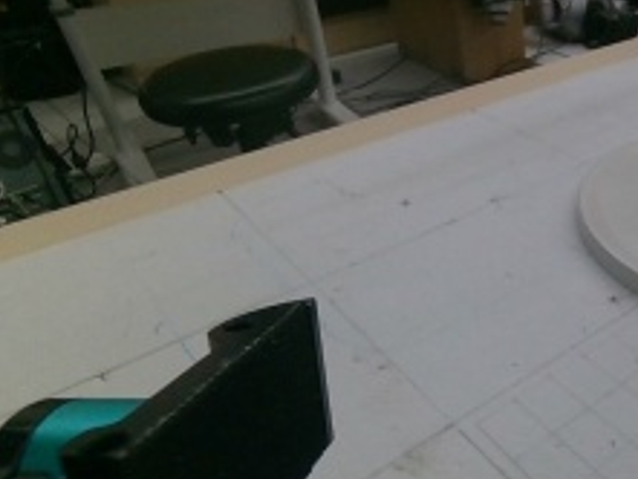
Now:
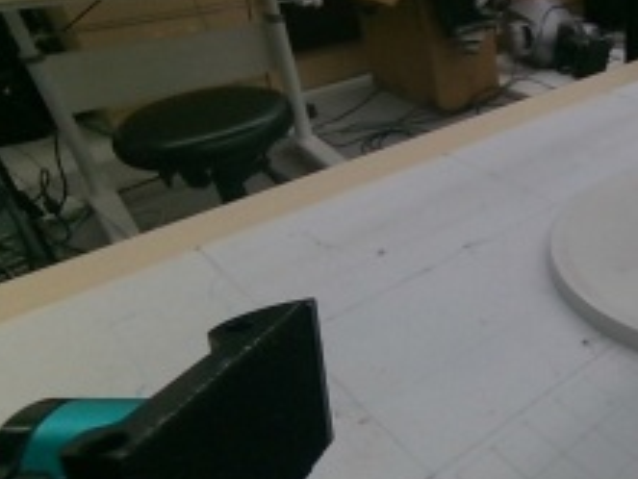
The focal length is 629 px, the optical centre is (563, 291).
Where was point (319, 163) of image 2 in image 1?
[343, 122]
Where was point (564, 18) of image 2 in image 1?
out of view
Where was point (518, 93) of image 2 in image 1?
[545, 64]
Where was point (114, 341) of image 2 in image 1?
[133, 278]
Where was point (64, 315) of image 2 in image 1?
[85, 251]
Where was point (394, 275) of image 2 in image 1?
[418, 226]
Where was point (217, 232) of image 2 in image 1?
[240, 177]
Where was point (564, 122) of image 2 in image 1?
[595, 83]
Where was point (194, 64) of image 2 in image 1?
[221, 24]
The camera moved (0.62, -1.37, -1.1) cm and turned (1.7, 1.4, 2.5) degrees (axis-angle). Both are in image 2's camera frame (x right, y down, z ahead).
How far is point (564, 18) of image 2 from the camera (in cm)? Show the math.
Same point in image 1: out of view, so can't triangulate
Estimated depth ≈ 247.2 cm
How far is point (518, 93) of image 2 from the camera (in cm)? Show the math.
Same point in image 1: (545, 64)
Lens distortion: small
Corrected for the turn = (545, 64) rotated by (-1.7, -1.4, -2.5) degrees = (520, 86)
Shift in y = 86 − 93 = -7 px, too small to triangulate
Estimated depth ≈ 233.0 cm
